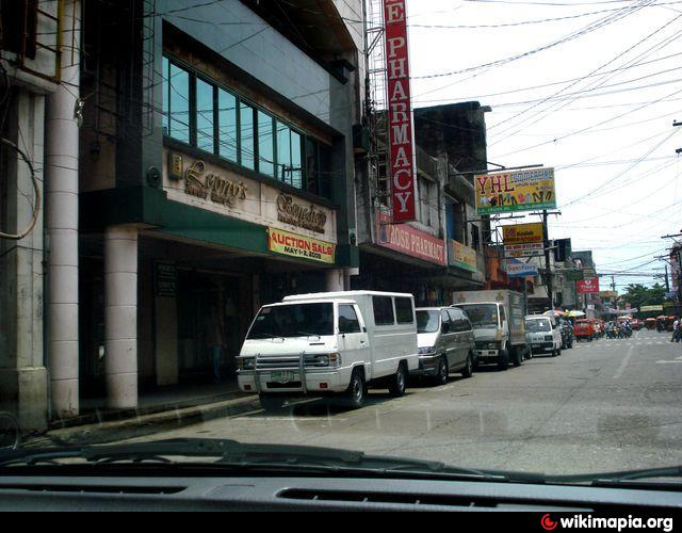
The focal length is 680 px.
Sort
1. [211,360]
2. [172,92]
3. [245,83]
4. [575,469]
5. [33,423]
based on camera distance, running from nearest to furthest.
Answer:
[575,469] → [33,423] → [172,92] → [245,83] → [211,360]

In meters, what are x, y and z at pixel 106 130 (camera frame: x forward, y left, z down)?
(12.61, 4.33, -2.50)

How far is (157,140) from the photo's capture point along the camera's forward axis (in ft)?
41.9

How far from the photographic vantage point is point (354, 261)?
69.4 ft

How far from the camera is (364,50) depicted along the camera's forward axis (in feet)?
73.7

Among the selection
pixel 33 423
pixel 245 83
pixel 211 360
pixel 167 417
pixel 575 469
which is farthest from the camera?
pixel 211 360

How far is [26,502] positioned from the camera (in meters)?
3.08

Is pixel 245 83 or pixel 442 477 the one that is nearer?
pixel 442 477

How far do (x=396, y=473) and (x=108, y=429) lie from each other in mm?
8561

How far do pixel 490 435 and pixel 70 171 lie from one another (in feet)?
25.5

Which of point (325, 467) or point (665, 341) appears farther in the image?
point (665, 341)

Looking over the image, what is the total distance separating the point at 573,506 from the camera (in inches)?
106

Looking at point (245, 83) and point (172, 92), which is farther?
point (245, 83)

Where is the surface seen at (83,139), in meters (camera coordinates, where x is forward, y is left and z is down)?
(12.79, 4.81, -2.38)

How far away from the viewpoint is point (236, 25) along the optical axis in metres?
15.7

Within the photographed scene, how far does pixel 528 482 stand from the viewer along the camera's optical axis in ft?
9.86

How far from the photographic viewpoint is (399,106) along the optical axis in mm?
20859

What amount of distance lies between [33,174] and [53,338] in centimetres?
262

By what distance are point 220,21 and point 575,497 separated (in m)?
14.3

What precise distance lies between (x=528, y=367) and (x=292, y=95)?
12261mm

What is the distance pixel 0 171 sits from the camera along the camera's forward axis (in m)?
10.6

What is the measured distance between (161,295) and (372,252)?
8.61m

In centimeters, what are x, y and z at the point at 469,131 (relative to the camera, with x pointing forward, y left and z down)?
(4400, -826, -867)
